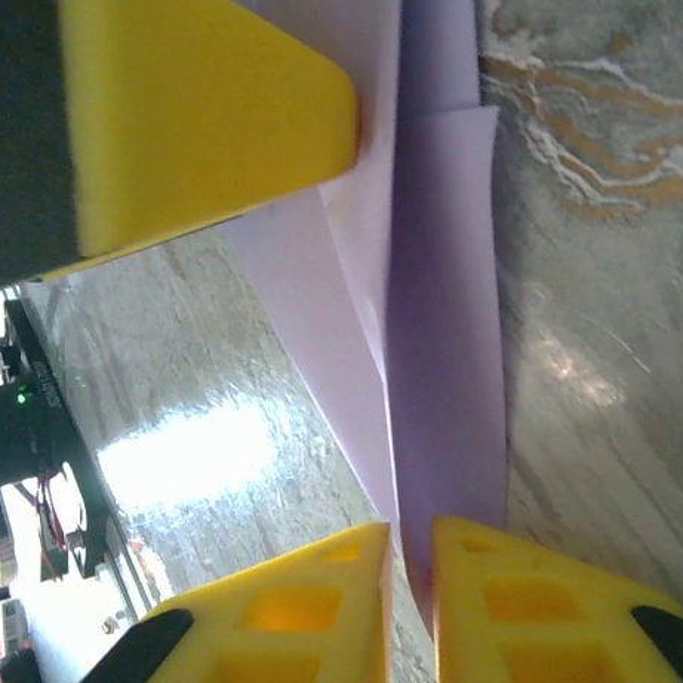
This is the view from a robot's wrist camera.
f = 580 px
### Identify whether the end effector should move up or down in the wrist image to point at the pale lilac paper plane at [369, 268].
up

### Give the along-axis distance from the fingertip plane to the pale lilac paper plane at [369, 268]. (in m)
around 0.034 m

